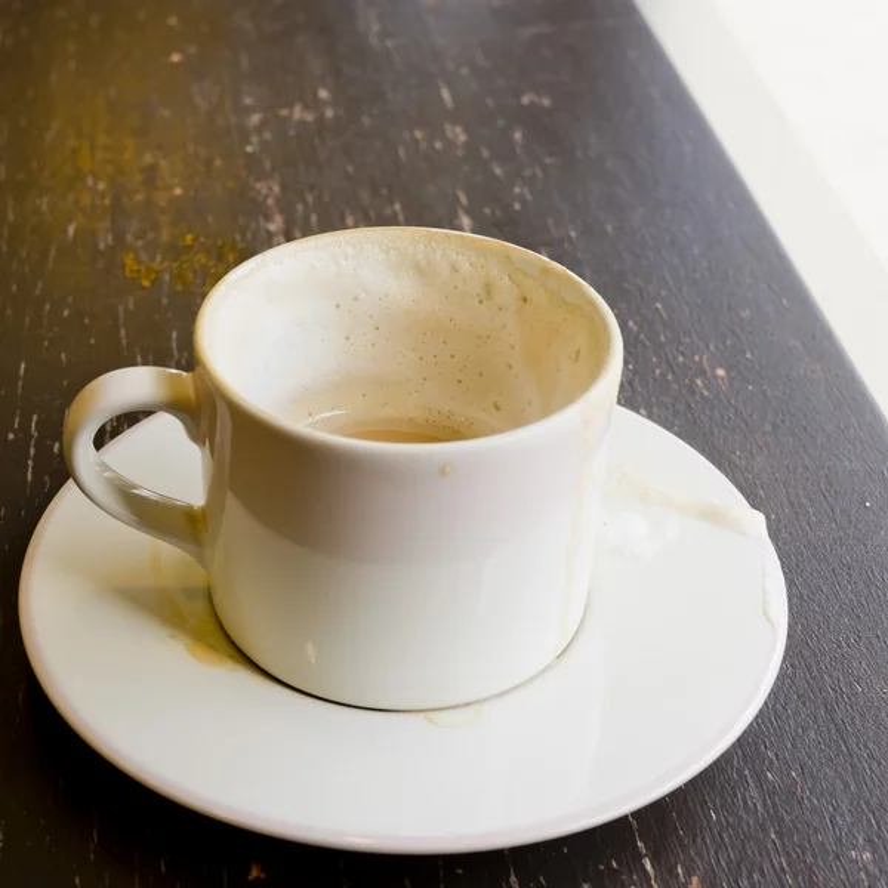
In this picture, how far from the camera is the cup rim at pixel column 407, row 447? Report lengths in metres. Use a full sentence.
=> From where the picture was taken, the cup rim at pixel column 407, row 447 is about 0.300 metres away.
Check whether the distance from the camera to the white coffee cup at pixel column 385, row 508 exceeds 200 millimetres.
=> Yes.
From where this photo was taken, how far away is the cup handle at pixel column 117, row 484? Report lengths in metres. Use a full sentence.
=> The cup handle at pixel column 117, row 484 sits 0.345 metres from the camera.
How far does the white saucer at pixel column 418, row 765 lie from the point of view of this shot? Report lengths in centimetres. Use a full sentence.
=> The distance from the camera to the white saucer at pixel column 418, row 765 is 31.7 centimetres.
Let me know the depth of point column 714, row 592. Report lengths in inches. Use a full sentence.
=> The estimated depth of point column 714, row 592 from the camera is 14.1 inches.
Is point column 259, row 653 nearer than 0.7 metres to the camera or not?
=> Yes.
